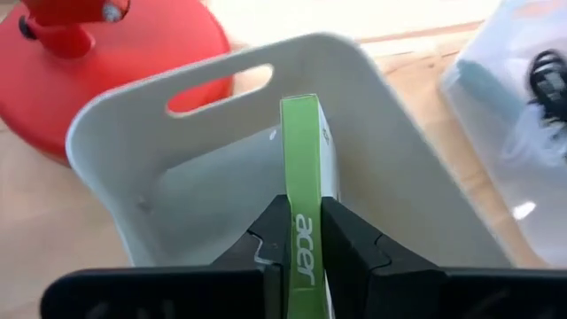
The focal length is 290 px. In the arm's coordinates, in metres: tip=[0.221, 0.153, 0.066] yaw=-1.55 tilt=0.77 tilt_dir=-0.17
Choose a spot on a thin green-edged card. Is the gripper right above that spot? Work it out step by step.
Thin green-edged card: at (301, 168)
Where the gripper would land: (278, 242)
Gap right in the picture: about -0.008 m, after correcting for the viewing angle (in raw pixels, the point is right of the landing spot)
Gap up in the picture: about 0.010 m
Picture right, in the arm's axes = (cos(yaw), sin(yaw)) = (cos(-1.55), sin(-1.55)) = (0.021, -1.000)
Picture up, in the arm's axes = (-sin(yaw), cos(yaw)) = (1.000, 0.021)
Move = gap right * picture right + gap up * picture up = -0.008 * (0.021, -1.000) + 0.010 * (1.000, 0.021) = (0.010, 0.008) m
Goal = tip + move = (0.221, 0.153) + (0.010, 0.008) = (0.231, 0.161) m
Distance to move = sqrt(0.010^2 + 0.008^2) = 0.013 m
Lined up (within 0.02 m)? 0.013 < 0.02, so yes
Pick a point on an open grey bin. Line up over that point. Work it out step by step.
Open grey bin: at (185, 181)
Where the gripper would land: (278, 242)
Gap right in the picture: about -0.063 m
Gap up in the picture: about 0.037 m
Picture right, in the arm's axes = (cos(yaw), sin(yaw)) = (cos(-1.55), sin(-1.55)) = (0.021, -1.000)
Picture up, in the arm's axes = (-sin(yaw), cos(yaw)) = (1.000, 0.021)
Move = gap right * picture right + gap up * picture up = -0.063 * (0.021, -1.000) + 0.037 * (1.000, 0.021) = (0.036, 0.064) m
Goal = tip + move = (0.221, 0.153) + (0.036, 0.064) = (0.257, 0.217) m
Distance to move = sqrt(0.036^2 + 0.064^2) = 0.073 m
Lined up to begin with (within 0.02 m)? 0.073 >= 0.02, so no
